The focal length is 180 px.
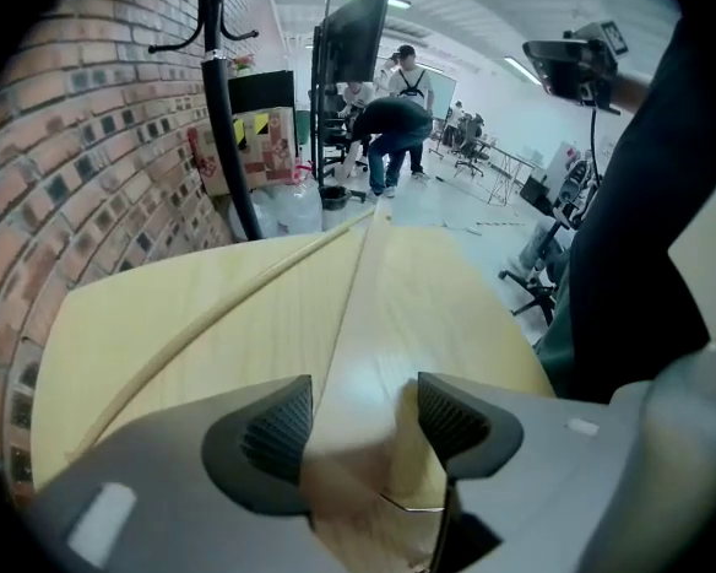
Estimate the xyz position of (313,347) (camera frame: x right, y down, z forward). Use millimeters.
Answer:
(-30, 41, 118)

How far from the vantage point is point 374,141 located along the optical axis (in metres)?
1.604

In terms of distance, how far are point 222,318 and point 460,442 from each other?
16.4 cm

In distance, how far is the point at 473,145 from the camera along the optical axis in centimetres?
270.5

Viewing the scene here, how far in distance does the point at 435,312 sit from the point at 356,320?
0.064 meters

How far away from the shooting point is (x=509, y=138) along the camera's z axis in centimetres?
233.4

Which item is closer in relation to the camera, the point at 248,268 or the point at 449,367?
the point at 449,367

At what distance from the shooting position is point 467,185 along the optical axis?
245.1 centimetres

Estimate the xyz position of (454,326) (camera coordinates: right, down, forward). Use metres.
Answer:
(0.075, 0.032, 0.133)

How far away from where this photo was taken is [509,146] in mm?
2423

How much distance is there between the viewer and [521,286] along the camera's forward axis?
124.8 centimetres

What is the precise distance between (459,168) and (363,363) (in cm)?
425.5

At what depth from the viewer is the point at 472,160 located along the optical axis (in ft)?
9.665

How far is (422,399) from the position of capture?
10.0 cm

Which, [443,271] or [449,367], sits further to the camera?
[443,271]

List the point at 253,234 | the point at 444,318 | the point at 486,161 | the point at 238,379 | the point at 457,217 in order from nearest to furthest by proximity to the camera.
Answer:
the point at 238,379 < the point at 444,318 < the point at 253,234 < the point at 457,217 < the point at 486,161

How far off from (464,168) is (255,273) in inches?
172.89

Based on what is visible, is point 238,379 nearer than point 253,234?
Yes

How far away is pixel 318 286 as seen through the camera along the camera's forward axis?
0.147 meters

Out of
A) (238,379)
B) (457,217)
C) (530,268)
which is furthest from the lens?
(457,217)

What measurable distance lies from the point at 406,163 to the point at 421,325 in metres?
3.300

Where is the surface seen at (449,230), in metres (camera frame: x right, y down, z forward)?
(0.850, -0.527, 1.572)

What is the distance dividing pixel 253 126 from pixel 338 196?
756 millimetres
